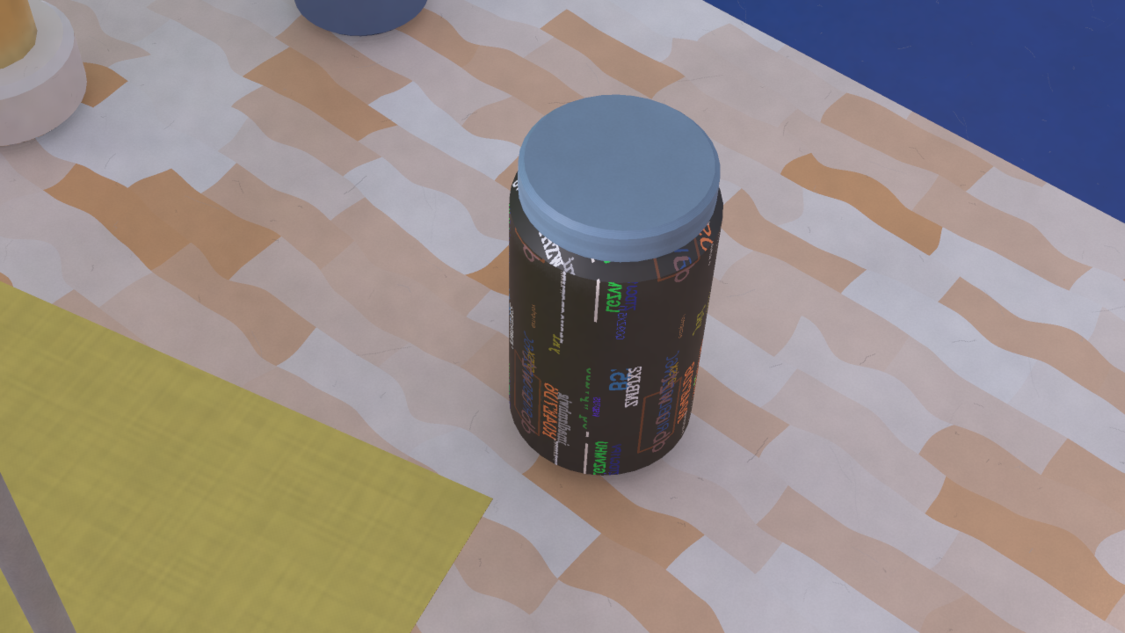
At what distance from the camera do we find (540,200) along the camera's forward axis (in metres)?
0.491

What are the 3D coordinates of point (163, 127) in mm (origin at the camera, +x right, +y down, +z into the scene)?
(-187, -88, 707)

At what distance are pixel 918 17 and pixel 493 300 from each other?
1.351 m

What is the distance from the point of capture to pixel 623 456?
57.6cm

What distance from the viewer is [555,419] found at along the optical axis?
564 mm

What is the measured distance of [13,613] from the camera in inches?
21.52

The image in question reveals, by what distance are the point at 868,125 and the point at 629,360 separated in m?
0.252

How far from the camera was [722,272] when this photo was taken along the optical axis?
66.0 centimetres

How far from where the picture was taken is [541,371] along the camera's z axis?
54.8 centimetres

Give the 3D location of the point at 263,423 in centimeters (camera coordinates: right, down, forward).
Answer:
(-11.9, 4.3, 60.2)

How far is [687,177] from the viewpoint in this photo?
1.636ft

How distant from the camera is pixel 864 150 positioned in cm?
71.0

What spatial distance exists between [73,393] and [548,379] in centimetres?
20.2

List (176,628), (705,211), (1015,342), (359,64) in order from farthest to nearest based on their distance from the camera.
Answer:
(359,64) → (1015,342) → (176,628) → (705,211)

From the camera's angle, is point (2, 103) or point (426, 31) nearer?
point (2, 103)

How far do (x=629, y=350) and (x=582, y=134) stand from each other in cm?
7.7

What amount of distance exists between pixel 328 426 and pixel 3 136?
0.221 meters

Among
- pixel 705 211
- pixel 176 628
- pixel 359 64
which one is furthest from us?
pixel 359 64

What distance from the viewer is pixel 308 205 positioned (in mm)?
678

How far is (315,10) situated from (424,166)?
0.110 m

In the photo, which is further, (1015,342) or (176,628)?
(1015,342)

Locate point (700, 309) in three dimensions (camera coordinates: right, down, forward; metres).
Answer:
(0.049, -0.003, 0.533)

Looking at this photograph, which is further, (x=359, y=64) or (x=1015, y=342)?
(x=359, y=64)
